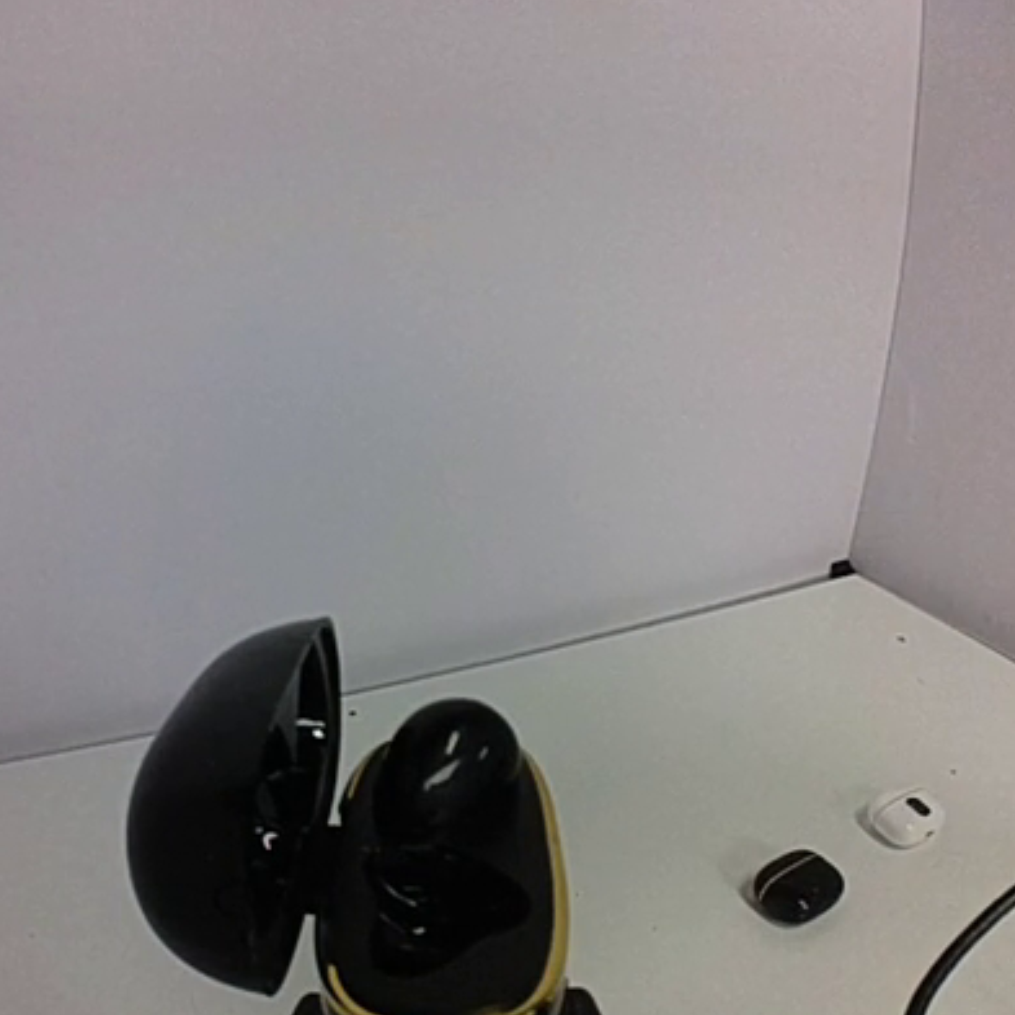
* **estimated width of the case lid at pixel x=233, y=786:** 2.1 cm
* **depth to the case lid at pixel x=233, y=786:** 8.5 cm
